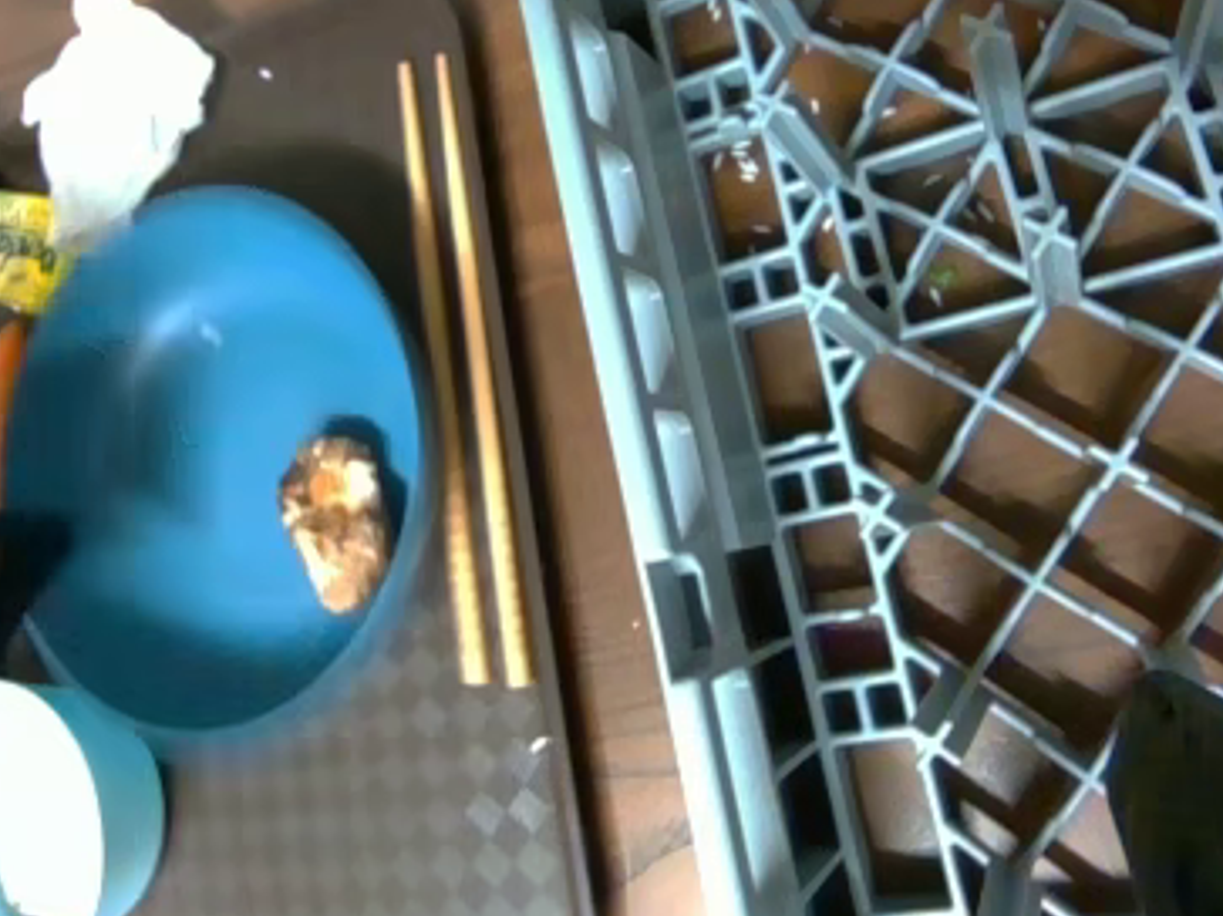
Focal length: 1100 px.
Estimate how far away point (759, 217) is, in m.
0.362
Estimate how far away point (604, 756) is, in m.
0.375
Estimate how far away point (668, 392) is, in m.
0.295
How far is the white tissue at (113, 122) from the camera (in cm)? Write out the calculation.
Real size ~ 7.2 cm
Edge pixels: (40, 77), (174, 160)
Size in pixels = sqrt((174 - 40)**2 + (160 - 77)**2) = 158 px
Distance = focal length * real size / size in pixels = 1100 * 7.2 / 158 = 50.1 cm
